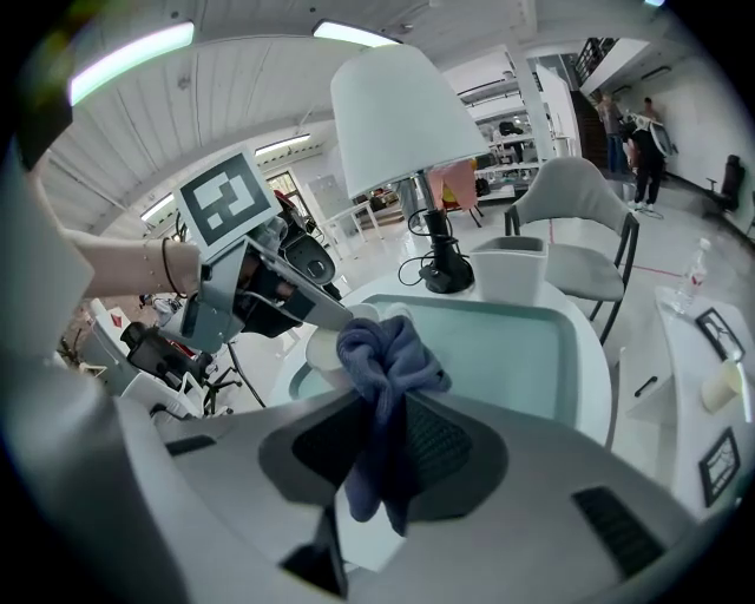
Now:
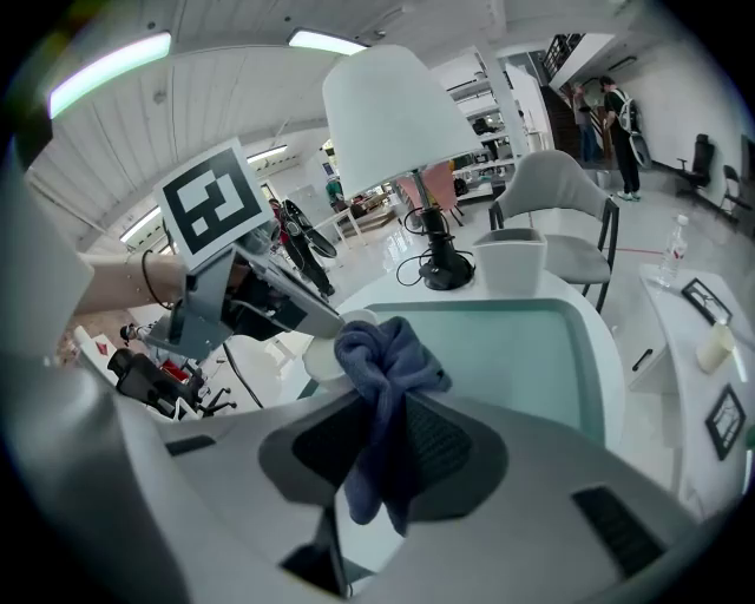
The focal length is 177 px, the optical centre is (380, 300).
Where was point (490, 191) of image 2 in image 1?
[512, 194]
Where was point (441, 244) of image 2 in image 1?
[443, 247]
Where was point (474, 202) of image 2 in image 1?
[495, 203]
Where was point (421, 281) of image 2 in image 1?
[422, 282]
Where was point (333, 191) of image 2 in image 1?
hidden
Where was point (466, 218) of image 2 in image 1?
[485, 220]
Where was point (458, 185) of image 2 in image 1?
[480, 185]
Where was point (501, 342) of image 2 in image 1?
[488, 352]
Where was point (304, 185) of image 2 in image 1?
[326, 175]
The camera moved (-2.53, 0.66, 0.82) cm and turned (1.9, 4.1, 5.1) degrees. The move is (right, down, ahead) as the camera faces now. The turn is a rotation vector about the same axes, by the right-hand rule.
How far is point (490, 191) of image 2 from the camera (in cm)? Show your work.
In image 1: (512, 194)
Lens distortion: too large to triangulate
Depth ≈ 230.2 cm
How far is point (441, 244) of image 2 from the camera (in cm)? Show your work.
In image 1: (443, 247)
Lens distortion: small
Corrected for the turn = (443, 247) rotated by (-1.9, -4.1, -5.1) degrees = (424, 250)
Shift in x = 424 - 441 = -17 px
Pixels from centre = 424 - 380 = 44 px
Depth = (focal length * move right - pixels from centre * move ahead) / shift = (177 * (-2.53) - 44 * 0.82) / (-17) = (-447.81 - 36.08) / (-17) = -483.89 / (-17) = 28.5 cm
